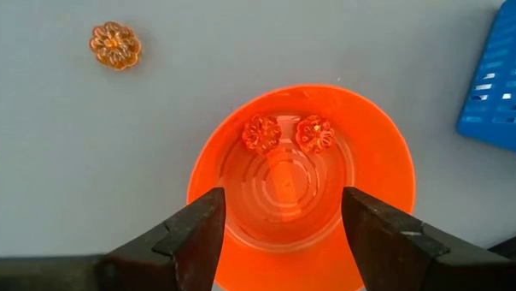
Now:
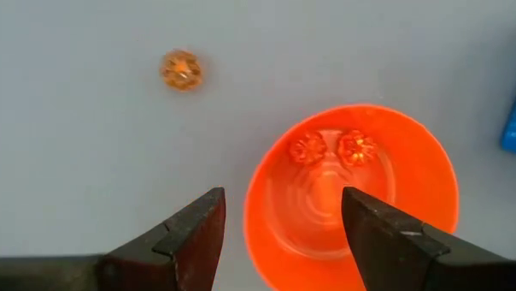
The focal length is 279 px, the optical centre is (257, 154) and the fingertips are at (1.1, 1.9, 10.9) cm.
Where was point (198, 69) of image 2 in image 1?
[135, 45]
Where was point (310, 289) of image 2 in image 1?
[264, 285]
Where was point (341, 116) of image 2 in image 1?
[296, 98]
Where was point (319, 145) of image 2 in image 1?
[273, 130]
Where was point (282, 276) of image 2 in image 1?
[233, 272]
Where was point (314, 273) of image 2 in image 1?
[270, 267]
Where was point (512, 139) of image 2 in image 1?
[467, 124]
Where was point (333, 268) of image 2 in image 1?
[291, 261]
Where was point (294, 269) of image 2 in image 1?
[248, 263]
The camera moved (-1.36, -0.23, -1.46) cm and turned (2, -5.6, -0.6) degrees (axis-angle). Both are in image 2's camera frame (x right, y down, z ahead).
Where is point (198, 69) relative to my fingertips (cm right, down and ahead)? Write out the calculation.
In image 1: (135, 45)
Lens distortion: small
Corrected for the turn = (135, 45) rotated by (-2, 5.6, 0.6) degrees = (169, 59)
Shift in x = 169 − 198 = -29 px
Pixels from centre = 169 − 257 = -88 px
Depth = (focal length × move right − pixels from centre × move ahead) / shift = (279 × (-1.36) − (-88) × (-1.46)) / (-29) = (-379.44 − 128.48) / (-29) = -507.92 / (-29) = 17.5 cm
Right of the camera = (x − centre x) × depth / focal length = (198 − 257) × 17.5 / 279 = -3.7 cm
Down from the camera = (y − centre y) × depth / focal length = (69 − 154) × 17.5 / 279 = -5.3 cm
From the fingertips = (right, down, depth) − fingertips = (-3.7, -5.3, 17.5) − (1.1, 1.9, 10.9) = (-4.8, -7.2, 6.6) cm
Is that point where the fingertips would close? no
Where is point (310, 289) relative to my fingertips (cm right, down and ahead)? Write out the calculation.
In image 1: (264, 285)
Lens distortion: small
Corrected for the turn = (264, 285) rotated by (-2, 5.6, 0.6) degrees = (290, 298)
Shift in x = 290 − 310 = -20 px
Pixels from centre = 290 − 257 = 33 px
Depth = (focal length × move right − pixels from centre × move ahead) / shift = (279 × (-1.36) − 33 × (-1.46)) / (-20) = (-379.44 − (-48.18)) / (-20) = -331.26 / (-20) = 16.6 cm
Right of the camera = (x − centre x) × depth / focal length = (310 − 257) × 16.6 / 279 = 3.2 cm
Down from the camera = (y − centre y) × depth / focal length = (289 − 154) × 16.6 / 279 = 8.0 cm
From the fingertips = (right, down, depth) − fingertips = (3.2, 8.0, 16.6) − (1.1, 1.9, 10.9) = (2.1, 6.1, 5.7) cm
Is that point where the fingertips would close? no
